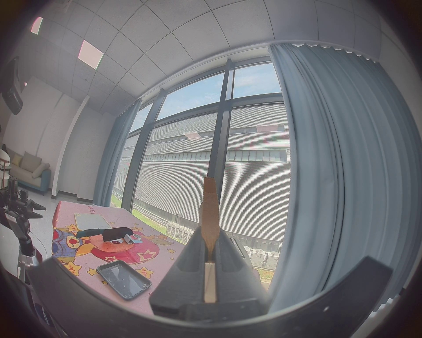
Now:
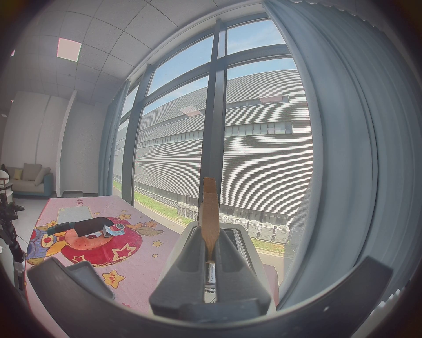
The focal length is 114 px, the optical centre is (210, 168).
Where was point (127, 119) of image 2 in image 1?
[136, 135]
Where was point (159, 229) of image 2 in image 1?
[170, 241]
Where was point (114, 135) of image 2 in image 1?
[120, 148]
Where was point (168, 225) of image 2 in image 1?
hidden
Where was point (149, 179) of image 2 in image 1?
[152, 197]
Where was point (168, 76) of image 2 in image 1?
[179, 105]
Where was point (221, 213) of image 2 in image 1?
hidden
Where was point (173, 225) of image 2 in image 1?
hidden
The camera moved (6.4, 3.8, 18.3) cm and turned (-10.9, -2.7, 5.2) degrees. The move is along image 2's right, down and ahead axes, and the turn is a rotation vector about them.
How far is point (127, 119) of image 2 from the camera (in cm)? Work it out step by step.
Same point in image 1: (136, 135)
Lens distortion: too large to triangulate
Depth ≈ 182.0 cm
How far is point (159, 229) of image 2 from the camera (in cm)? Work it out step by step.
Same point in image 1: (170, 241)
Lens distortion: too large to triangulate
Depth ≈ 45.4 cm
